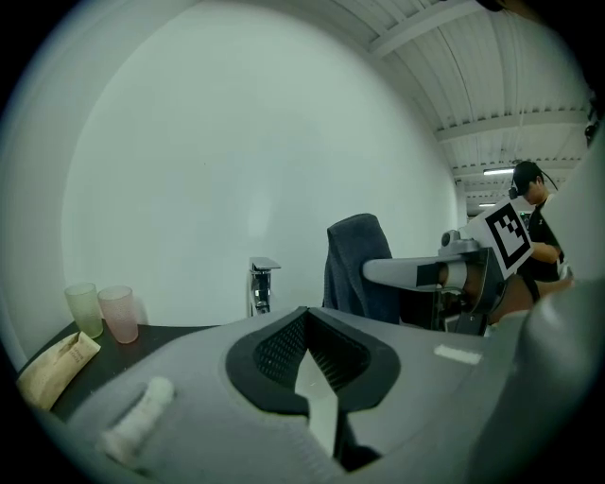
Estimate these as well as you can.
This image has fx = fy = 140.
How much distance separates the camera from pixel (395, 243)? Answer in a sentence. The z-distance from the camera to pixel (395, 243) is 66.2 cm.
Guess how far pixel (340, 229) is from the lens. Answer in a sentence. The z-distance from the camera to pixel (340, 229) is 15.4 cm.
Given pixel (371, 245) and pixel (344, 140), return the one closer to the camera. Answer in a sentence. Comparing pixel (371, 245) and pixel (344, 140), the smaller distance from the camera belongs to pixel (371, 245).
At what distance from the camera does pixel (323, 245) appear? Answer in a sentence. In this image, the depth of pixel (323, 245) is roughly 42.5 cm.
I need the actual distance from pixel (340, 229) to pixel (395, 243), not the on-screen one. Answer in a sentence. The straight-line distance between pixel (340, 229) and pixel (395, 243) is 66.8 cm.
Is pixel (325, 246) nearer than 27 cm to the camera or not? Nope.
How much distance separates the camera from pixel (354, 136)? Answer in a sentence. Measured from the camera, pixel (354, 136) is 49.0 cm away.
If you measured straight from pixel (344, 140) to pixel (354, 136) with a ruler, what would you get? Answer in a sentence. Measured point to point, pixel (344, 140) and pixel (354, 136) are 7.4 cm apart.
